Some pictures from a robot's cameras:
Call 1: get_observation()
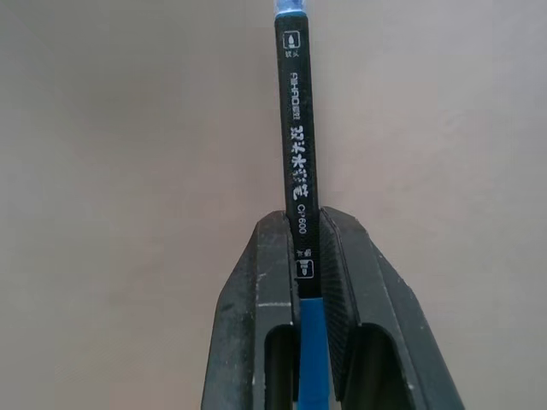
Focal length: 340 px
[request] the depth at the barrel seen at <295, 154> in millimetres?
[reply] Approx. 95mm
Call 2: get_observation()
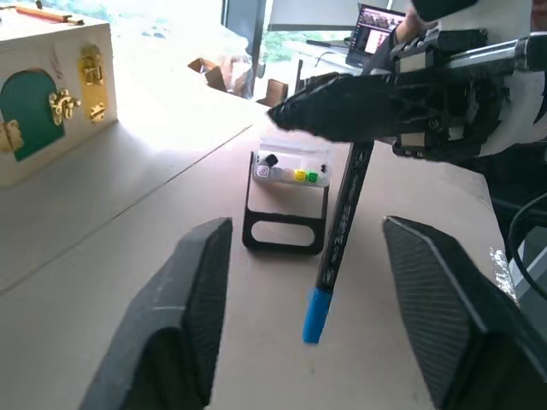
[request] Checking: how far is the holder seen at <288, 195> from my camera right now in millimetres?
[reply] Approx. 345mm
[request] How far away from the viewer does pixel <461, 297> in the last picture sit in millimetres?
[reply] Approx. 63mm
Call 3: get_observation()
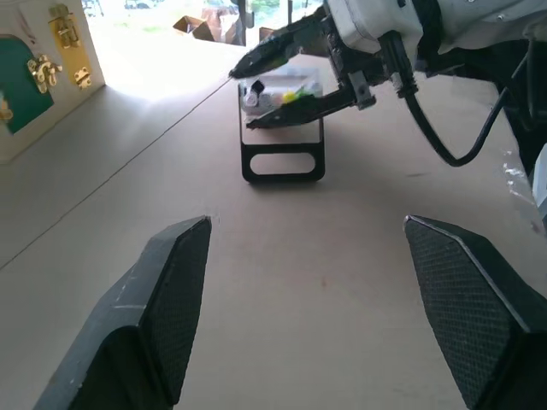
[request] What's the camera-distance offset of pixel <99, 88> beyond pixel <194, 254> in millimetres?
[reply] Approx. 361mm
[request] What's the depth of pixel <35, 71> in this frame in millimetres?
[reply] Approx. 334mm
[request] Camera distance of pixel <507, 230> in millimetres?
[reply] Approx. 276mm
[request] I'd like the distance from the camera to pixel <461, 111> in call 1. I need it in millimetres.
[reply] Approx. 115mm
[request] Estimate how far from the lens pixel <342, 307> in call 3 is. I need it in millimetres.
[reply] Approx. 213mm
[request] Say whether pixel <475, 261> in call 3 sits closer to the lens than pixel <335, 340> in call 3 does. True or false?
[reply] True
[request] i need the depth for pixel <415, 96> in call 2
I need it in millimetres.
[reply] Approx. 148mm
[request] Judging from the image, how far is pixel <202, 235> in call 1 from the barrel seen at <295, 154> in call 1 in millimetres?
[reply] Approx. 34mm
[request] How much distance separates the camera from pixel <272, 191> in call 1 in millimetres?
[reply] Approx. 95mm
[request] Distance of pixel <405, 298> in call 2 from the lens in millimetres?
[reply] Approx. 84mm
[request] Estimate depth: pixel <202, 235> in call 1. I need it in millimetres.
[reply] Approx. 92mm
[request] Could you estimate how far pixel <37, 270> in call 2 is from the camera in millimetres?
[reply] Approx. 249mm
